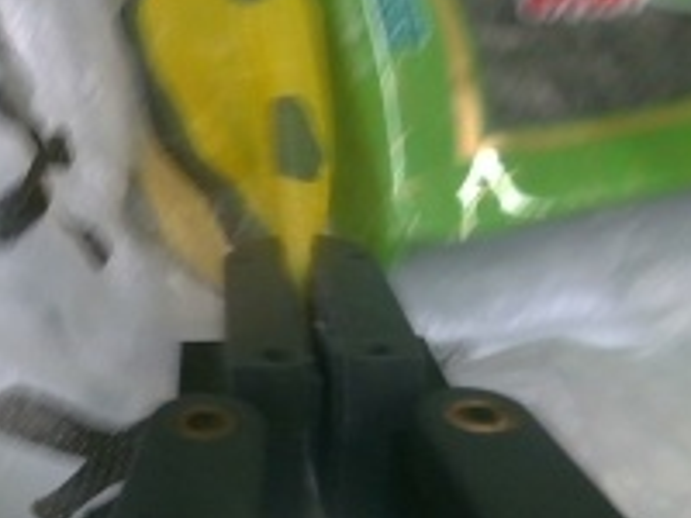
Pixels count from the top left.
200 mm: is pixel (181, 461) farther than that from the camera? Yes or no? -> no
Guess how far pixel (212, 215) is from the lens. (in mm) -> 97
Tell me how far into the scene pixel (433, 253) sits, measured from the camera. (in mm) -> 107
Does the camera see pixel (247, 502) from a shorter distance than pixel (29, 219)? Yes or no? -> yes
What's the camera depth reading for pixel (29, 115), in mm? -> 118
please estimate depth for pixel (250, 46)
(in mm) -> 92
